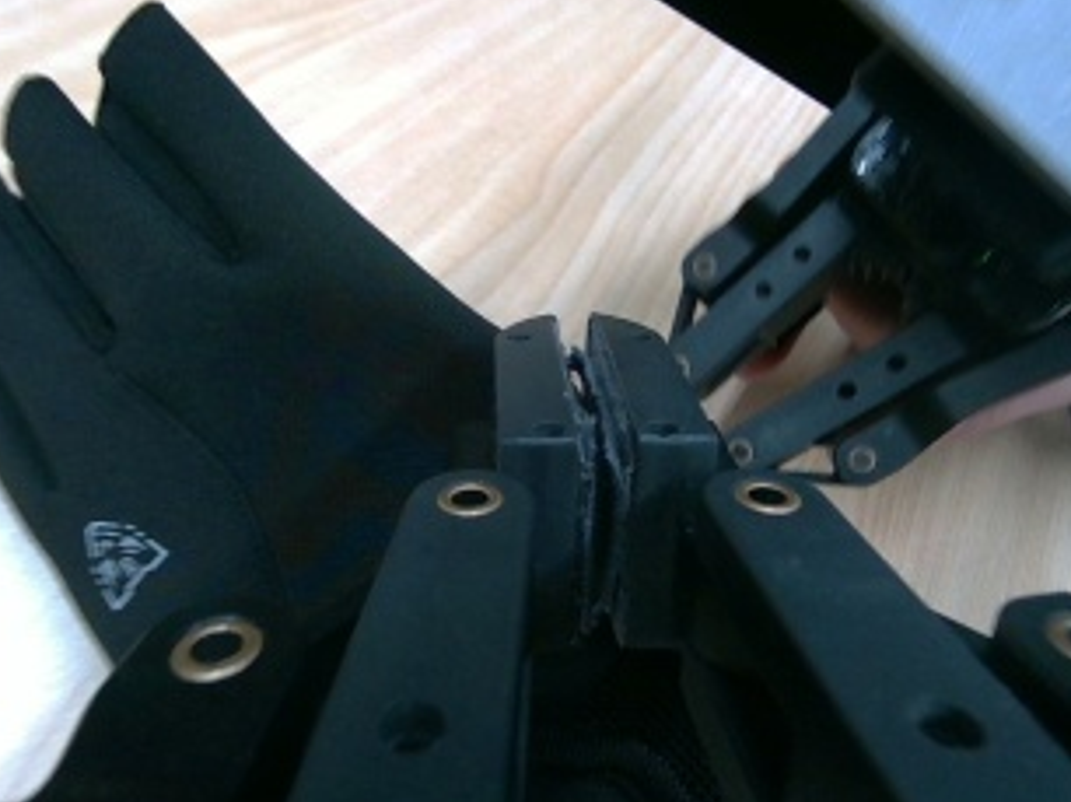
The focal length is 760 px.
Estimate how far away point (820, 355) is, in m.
0.24
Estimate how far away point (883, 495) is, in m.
0.22
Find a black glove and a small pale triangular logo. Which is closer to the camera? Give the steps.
Black glove: pixel (215, 365), depth ≈ 18.0 cm
Small pale triangular logo: pixel (124, 555), depth ≈ 14.7 cm
Compare the depths: 14.7 < 18.0
Closer: small pale triangular logo
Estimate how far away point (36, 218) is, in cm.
19.0
